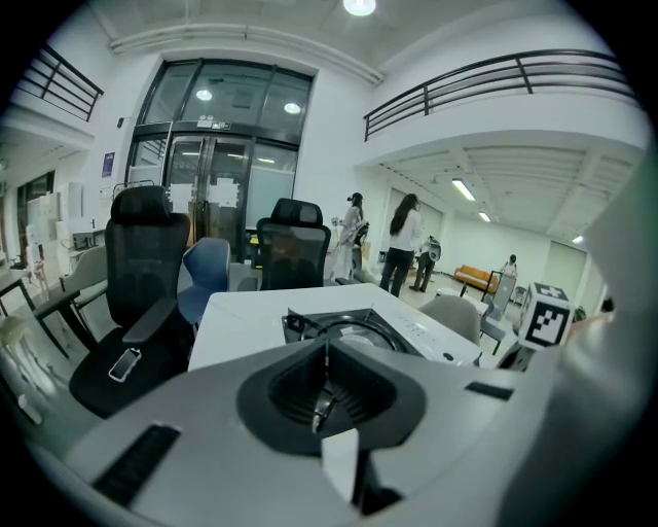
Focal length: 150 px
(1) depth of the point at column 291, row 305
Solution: About 18.6 inches
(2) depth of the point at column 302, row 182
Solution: About 108.9 inches
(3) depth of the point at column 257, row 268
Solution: About 109.8 inches
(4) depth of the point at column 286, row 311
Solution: About 17.2 inches
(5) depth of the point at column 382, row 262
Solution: About 165.8 inches
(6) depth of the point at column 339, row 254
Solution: About 105.1 inches
